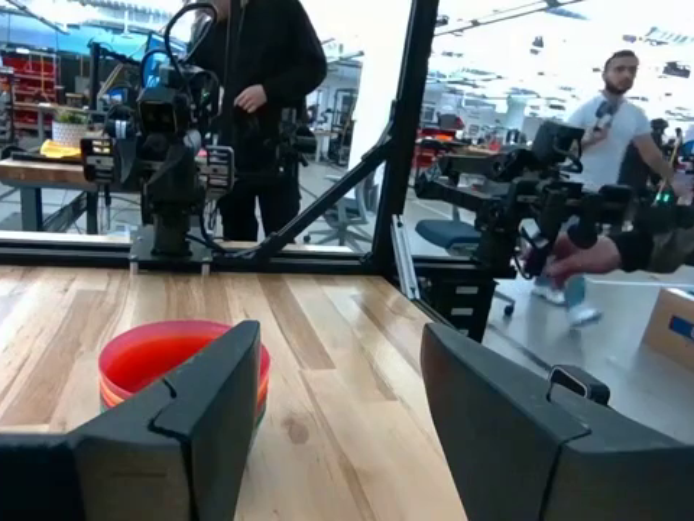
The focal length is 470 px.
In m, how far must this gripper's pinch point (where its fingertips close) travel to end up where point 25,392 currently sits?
0.388

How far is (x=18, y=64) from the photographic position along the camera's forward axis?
12.777ft

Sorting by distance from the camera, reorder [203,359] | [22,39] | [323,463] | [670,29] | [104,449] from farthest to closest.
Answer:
[670,29] → [22,39] → [323,463] → [203,359] → [104,449]

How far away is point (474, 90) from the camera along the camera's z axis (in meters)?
4.714

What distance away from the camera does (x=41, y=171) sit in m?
1.518

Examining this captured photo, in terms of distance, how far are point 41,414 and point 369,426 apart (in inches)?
10.73

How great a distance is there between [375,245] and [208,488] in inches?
29.63

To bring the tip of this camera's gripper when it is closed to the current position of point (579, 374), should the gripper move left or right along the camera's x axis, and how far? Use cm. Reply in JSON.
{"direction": "right", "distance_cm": 22.2}

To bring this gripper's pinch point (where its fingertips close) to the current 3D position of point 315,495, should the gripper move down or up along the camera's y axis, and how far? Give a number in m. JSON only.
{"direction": "down", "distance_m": 0.147}

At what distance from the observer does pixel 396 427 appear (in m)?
0.423

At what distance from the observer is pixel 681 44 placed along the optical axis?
14.858ft

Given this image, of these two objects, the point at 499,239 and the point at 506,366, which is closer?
the point at 506,366

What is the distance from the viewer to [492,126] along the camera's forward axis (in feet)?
15.627

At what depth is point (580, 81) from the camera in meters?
4.694

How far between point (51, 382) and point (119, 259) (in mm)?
338

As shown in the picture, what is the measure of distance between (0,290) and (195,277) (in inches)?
10.03

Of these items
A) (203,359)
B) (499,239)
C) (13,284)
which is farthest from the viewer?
(499,239)

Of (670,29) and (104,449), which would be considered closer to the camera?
(104,449)

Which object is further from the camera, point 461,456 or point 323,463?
point 323,463

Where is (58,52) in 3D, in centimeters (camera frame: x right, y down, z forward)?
(-255.9, -184.4, 393.1)

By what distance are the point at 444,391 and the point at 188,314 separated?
1.745 ft

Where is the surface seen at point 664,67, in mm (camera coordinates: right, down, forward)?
(2945, -1800, 4616)

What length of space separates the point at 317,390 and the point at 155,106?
40.1 cm

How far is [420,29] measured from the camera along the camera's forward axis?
0.709 meters

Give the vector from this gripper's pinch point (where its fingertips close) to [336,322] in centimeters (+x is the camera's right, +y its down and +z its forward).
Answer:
(-1.6, 6.2, 51.4)

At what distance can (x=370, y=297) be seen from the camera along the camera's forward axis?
2.386 feet

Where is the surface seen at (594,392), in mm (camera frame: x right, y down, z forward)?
(223, 120, 440)
